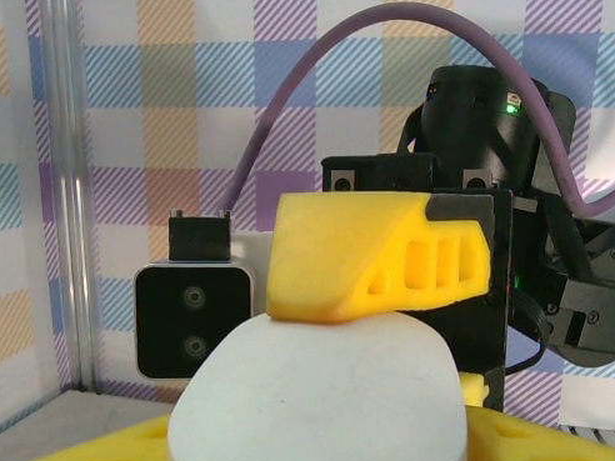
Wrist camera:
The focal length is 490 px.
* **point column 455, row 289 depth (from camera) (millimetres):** 108
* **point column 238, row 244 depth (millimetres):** 191
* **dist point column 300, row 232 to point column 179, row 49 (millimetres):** 693
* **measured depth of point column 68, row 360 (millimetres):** 797
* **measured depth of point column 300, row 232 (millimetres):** 97
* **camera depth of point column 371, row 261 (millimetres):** 87
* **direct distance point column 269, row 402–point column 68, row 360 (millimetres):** 847
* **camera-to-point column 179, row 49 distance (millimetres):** 715
